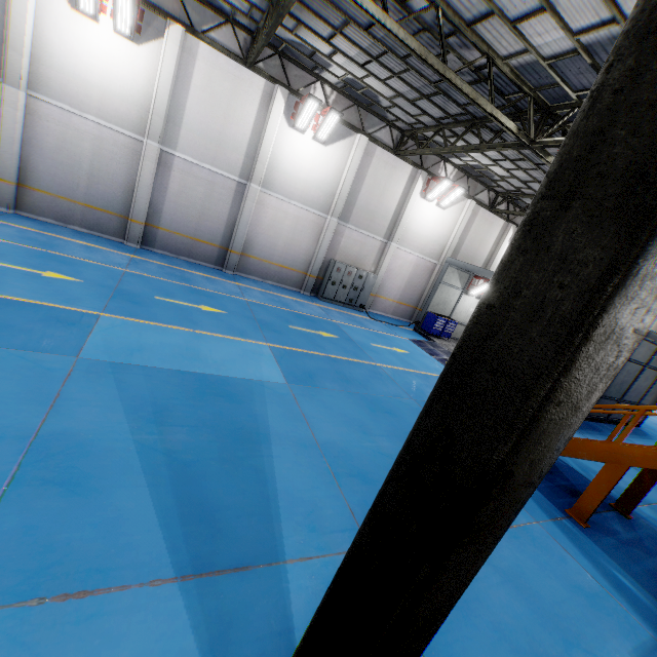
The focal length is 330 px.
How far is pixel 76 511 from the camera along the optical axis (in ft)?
11.2

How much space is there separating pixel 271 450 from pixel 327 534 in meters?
1.59

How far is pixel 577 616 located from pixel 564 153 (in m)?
6.28

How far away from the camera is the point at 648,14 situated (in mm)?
1082

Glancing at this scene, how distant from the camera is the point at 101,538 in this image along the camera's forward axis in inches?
129

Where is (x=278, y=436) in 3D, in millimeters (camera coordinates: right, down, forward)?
(-873, 1900, 5762)

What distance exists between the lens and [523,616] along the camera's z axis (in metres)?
4.24

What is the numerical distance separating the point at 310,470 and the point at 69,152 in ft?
46.3

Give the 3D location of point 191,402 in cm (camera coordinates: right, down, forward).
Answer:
(-239, 130, 573)

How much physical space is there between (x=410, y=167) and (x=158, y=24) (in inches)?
463

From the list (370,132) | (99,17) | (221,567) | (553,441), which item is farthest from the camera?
(370,132)

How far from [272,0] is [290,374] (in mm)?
11304

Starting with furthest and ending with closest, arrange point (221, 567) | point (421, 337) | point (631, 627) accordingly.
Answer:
1. point (421, 337)
2. point (631, 627)
3. point (221, 567)

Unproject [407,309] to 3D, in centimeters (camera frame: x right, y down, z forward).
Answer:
(496, -120, 2075)

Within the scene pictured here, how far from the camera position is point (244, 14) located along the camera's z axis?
1139cm

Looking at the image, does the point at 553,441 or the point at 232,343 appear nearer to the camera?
the point at 553,441

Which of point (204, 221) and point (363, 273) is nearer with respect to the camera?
point (204, 221)

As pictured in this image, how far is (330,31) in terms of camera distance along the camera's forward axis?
1044 cm

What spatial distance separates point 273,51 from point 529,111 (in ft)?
32.1

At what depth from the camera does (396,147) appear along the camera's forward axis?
53.5 ft

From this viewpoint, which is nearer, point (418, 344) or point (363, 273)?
point (418, 344)

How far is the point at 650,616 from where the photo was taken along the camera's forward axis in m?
5.08

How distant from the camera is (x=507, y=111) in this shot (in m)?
10.9
